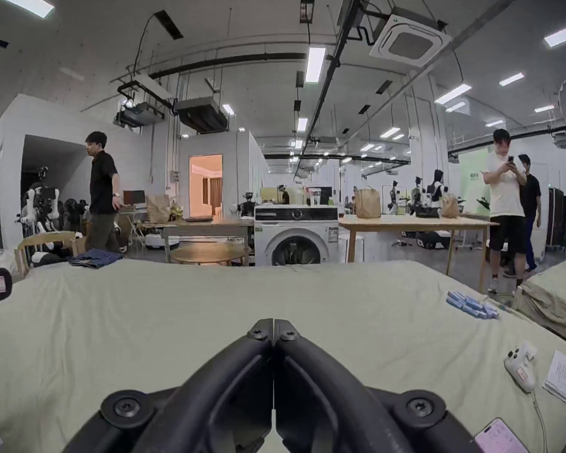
How far back from the lens is the point at <216, 148> in inches? Leave out the unit.
236.8

Give the 3D distance separating the point at <354, 355> and the point at <421, 118>. Give it in inches. Leave out the unit.
284.3

What's the camera's distance to the point at <421, 118> in inches? Leave out the unit.
200.7

How much distance separates the camera from the point at <354, 355> in inches? Leave out the unit.
14.8

The point at <305, 333> is how far from the point at <299, 287> in inches? Leave out the unit.
11.7

How far away does the point at <305, 333> sit from the point where this was shot in inches? Leave out the unit.
18.3

I'd like to know the distance between the point at <245, 297> and the point at <448, 312>. Give it in inches. Leave out the unit.
25.8

